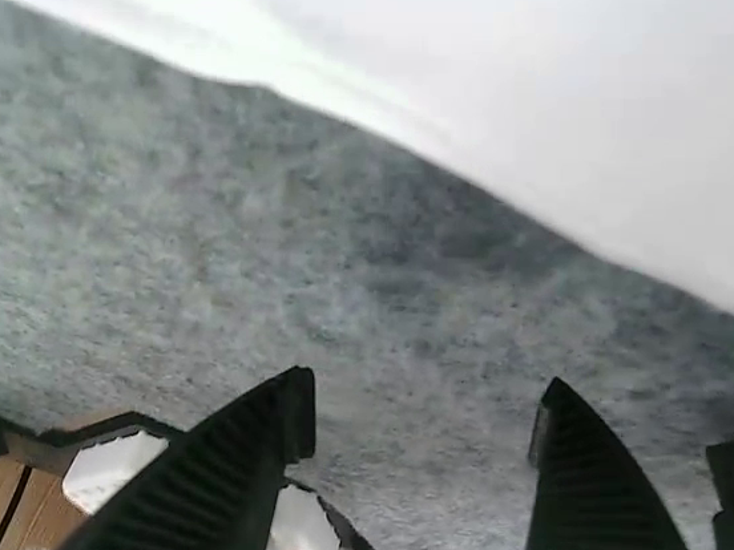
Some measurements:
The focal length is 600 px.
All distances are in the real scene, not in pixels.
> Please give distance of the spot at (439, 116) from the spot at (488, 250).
2.9 centimeters
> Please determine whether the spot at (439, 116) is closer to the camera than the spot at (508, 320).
Yes
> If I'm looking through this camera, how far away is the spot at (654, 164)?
9.0 centimeters
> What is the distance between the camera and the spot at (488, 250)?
11.0 centimeters
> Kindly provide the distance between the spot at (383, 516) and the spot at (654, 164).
16.5 centimeters
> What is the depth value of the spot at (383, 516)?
21.4 centimeters
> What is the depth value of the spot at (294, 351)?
14.9 centimeters
